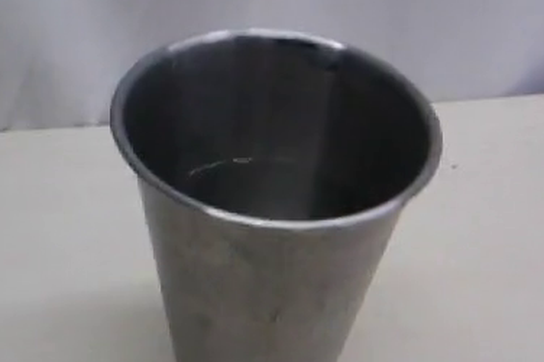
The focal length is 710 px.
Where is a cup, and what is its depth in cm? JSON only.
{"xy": [278, 149], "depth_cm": 24.5}
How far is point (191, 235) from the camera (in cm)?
17.9
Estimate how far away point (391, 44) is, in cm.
40.1
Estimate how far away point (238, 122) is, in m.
0.235
